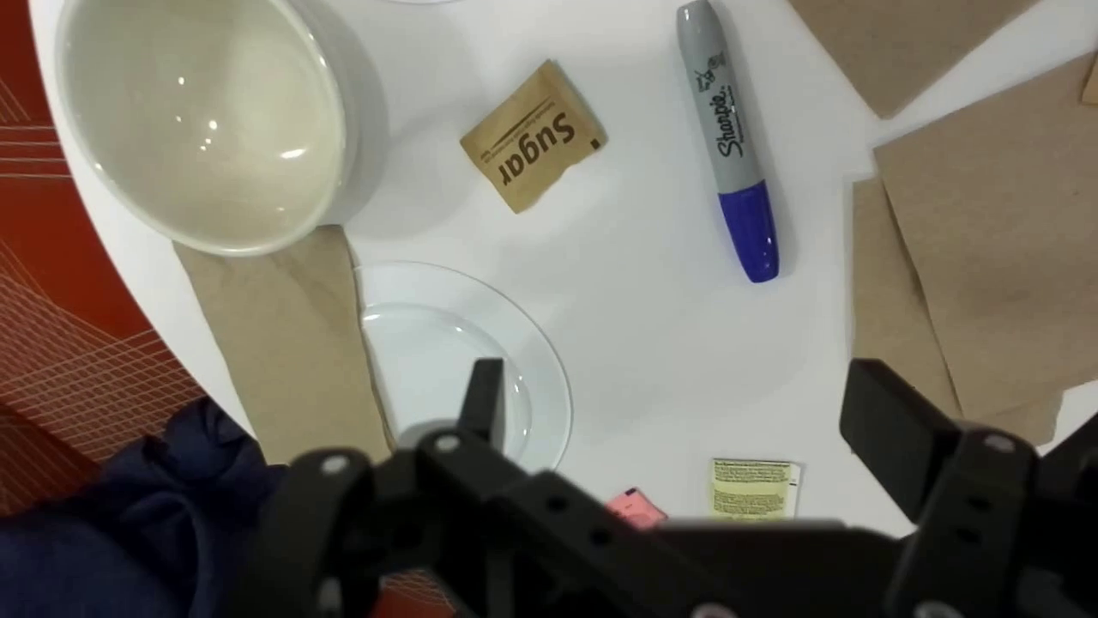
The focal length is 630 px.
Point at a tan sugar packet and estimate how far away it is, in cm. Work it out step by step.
Location: (539, 134)
Endpoints: (486, 177), (580, 99)
Span in pixels = sqrt((580 - 486)**2 + (177 - 99)**2) = 122 px
Real span ~ 6.1 cm
Depth = focal length * real span / span in pixels = 630 * 6.1 / 122 = 31.5 cm
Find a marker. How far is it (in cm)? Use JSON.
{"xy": [741, 185], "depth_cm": 29.9}
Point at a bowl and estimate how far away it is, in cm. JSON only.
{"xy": [203, 101], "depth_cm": 31.5}
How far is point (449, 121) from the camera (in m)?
0.32
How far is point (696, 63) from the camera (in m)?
0.28
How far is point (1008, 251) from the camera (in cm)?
30.8
